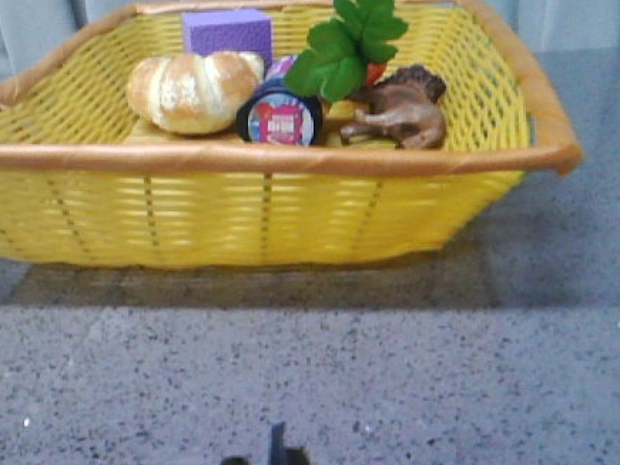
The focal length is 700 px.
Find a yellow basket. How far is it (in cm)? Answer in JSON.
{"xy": [215, 204], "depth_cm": 27.2}
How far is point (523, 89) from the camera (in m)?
0.311
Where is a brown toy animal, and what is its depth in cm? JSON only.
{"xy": [399, 110], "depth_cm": 42.0}
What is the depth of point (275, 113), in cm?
41.8
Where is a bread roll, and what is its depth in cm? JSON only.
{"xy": [193, 90], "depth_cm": 45.5}
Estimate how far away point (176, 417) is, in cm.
24.2
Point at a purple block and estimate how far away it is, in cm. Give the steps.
Pixel: (225, 30)
Endpoints: (184, 37), (272, 37)
Span in the image = 272 - 184 = 88 px
True span ≈ 6.4 cm
Distance = focal length * true span / span in the image = 700 * 6.4 / 88 = 50.9 cm
